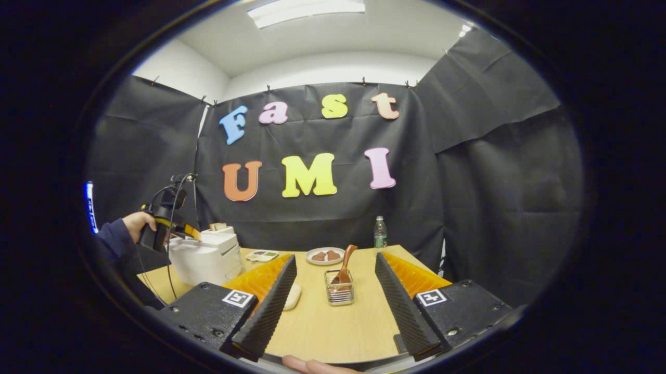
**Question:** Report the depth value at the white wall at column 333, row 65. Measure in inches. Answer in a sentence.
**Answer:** The white wall at column 333, row 65 sits 49.4 in from the camera.

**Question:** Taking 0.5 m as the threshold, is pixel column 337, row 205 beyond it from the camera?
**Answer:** Yes.

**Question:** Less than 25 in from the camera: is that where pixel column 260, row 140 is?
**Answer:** No.

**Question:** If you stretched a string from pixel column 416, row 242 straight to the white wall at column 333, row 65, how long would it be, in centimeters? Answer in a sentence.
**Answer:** Pixel column 416, row 242 and the white wall at column 333, row 65 are 194.9 cm apart.

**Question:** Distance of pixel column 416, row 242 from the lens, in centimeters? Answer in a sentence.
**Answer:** Pixel column 416, row 242 lies at roughly 96.5 cm from the camera.

